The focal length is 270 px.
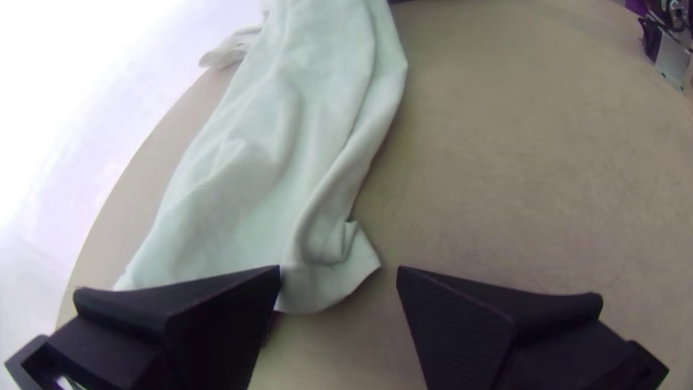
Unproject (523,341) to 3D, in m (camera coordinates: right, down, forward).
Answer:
(0.035, 0.029, 0.039)

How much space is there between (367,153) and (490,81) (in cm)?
12.2

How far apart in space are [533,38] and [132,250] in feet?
1.488

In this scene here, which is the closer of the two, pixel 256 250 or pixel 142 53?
pixel 256 250

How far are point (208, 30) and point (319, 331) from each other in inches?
23.43

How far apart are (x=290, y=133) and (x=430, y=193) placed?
0.091 meters

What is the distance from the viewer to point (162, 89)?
0.407m

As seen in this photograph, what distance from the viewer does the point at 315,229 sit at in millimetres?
125

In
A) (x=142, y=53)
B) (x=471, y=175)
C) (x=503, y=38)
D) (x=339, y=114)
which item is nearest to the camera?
(x=471, y=175)

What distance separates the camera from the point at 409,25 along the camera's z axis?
0.823 feet

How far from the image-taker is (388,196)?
15.0 cm

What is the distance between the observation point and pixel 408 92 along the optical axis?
0.623 feet

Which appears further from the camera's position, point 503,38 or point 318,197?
point 503,38

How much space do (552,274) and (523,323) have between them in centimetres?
9.1

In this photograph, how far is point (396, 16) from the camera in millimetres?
274

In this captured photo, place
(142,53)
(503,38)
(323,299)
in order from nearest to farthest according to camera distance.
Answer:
(323,299)
(503,38)
(142,53)

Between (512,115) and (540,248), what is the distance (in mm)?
92

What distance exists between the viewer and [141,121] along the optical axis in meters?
0.392

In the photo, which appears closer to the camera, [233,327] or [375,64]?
[233,327]

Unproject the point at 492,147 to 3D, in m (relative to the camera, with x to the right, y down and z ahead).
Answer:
(0.088, -0.029, 0.145)

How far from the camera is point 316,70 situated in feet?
0.601

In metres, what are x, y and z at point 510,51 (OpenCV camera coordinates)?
(0.149, -0.130, 0.187)

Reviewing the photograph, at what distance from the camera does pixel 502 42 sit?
19.6 centimetres
